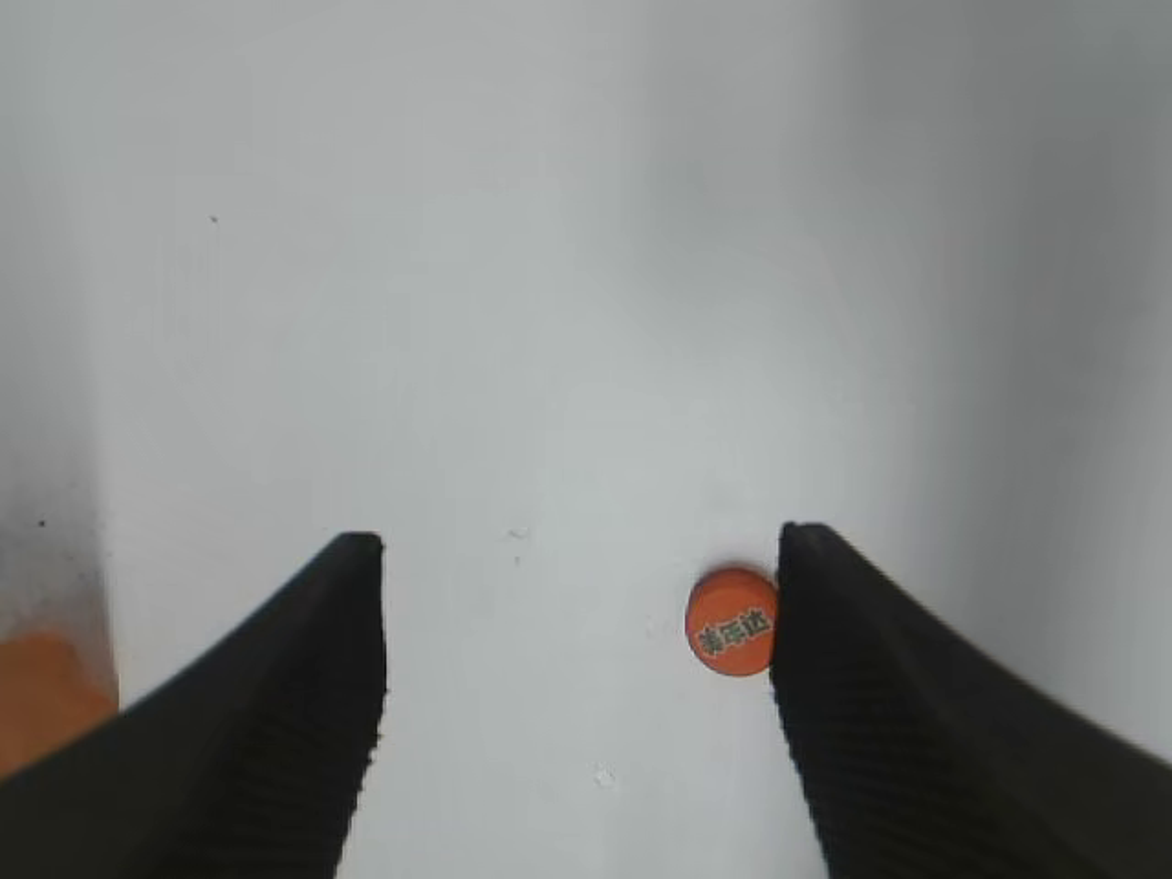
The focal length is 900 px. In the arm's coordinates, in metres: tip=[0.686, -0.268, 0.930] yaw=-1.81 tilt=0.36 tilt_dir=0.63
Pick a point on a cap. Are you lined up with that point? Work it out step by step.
Cap: at (731, 625)
Spot straight below the gripper: (714, 396)
Error right in the image ≈ 0.008 m
Error up in the image ≈ -0.069 m
Image right, in the arm's axes = (cos(yaw), sin(yaw)) = (cos(-1.81), sin(-1.81)) = (-0.237, -0.972)
Image up, in the arm's axes = (-sin(yaw), cos(yaw)) = (0.972, -0.237)
Move = error right * image right + error up * image up = 0.008 * (-0.237, -0.972) + (-0.069) * (0.972, -0.237) = (-0.069, 0.009) m
New position = tip + move = (0.686, -0.268) + (-0.069, 0.009) = (0.617, -0.259) m
Distance to move = sqrt((-0.069)^2 + 0.009^2) = 0.070 m
Lined up (within 0.02 m)? 0.070 >= 0.02, so no
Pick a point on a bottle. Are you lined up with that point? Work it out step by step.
Bottle: at (41, 704)
Spot straight below the gripper: (714, 396)
Error right in the image ≈ -0.225 m
Error up in the image ≈ -0.111 m
Image right, in the arm's axes = (cos(yaw), sin(yaw)) = (cos(-1.81), sin(-1.81)) = (-0.237, -0.972)
Image up, in the arm's axes = (-sin(yaw), cos(yaw)) = (0.972, -0.237)
Move = error right * image right + error up * image up = -0.225 * (-0.237, -0.972) + (-0.111) * (0.972, -0.237) = (-0.055, 0.245) m
New position = tip + move = (0.686, -0.268) + (-0.055, 0.245) = (0.631, -0.023) m
Distance to move = sqrt((-0.055)^2 + 0.245^2) = 0.251 m
Lined up (within 0.02 m)? 0.251 >= 0.02, so no
